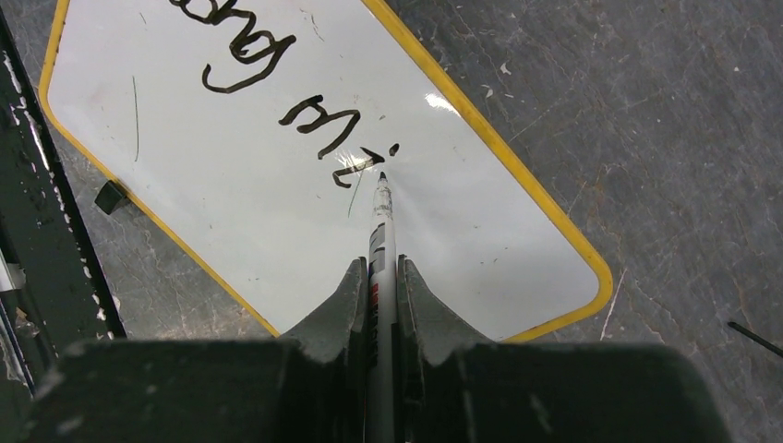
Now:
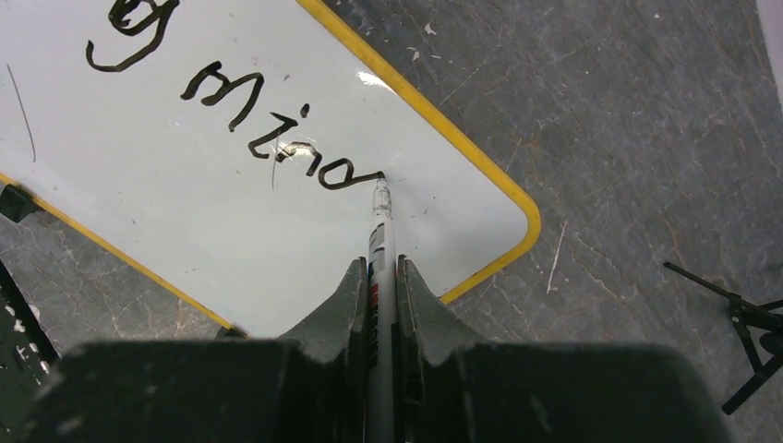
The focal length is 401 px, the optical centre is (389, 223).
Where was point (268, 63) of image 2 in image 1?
[367, 102]
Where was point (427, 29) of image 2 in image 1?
[503, 69]
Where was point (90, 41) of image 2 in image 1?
[208, 65]
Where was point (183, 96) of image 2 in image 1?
[281, 121]
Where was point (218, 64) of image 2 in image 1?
[320, 97]
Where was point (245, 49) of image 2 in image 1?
[348, 87]
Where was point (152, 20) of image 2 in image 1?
[268, 53]
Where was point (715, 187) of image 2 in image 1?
out of view
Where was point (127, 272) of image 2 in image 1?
[199, 275]
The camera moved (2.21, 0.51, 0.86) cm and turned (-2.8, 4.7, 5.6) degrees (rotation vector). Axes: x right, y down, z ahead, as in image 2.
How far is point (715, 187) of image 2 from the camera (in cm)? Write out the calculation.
Match in image 1: out of view, so can't triangulate
Depth by eye ≈ 41.0 cm
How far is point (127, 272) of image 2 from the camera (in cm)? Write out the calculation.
Match in image 1: (199, 275)
Lens distortion: small
With the camera's turn undone = (199, 275) rotated by (2.8, -4.7, -5.6) degrees = (164, 278)
Shift in x = 164 - 127 = 37 px
Pixels from centre = 164 - 389 = -225 px
Depth = (focal length * move right - pixels from centre * move ahead) / shift = (401 * 2.21 - (-225) * 0.86) / 37 = (886.21 - (-193.5)) / 37 = 1079.71 / 37 = 29.2 cm
